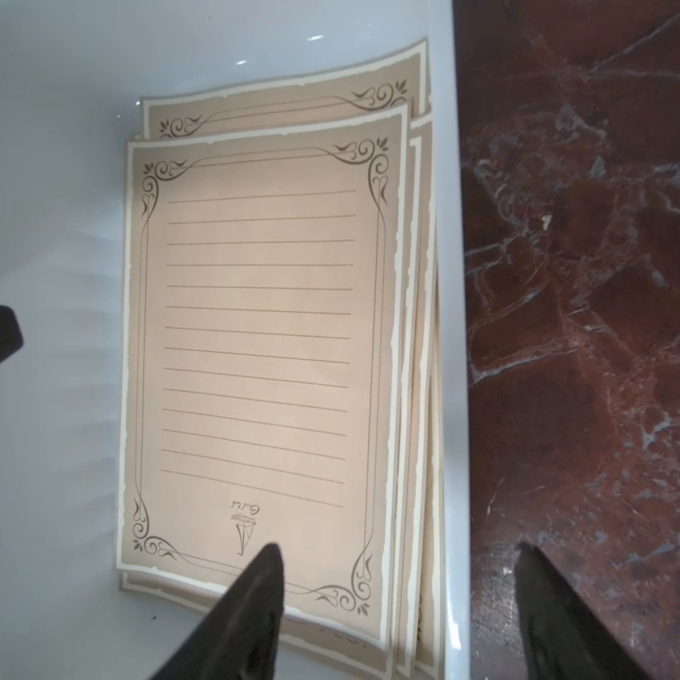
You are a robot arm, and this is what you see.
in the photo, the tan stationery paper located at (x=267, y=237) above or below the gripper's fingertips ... above
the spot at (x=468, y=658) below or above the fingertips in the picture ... below
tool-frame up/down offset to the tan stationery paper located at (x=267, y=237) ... up 0.041 m
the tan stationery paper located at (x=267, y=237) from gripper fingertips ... 0.177 m
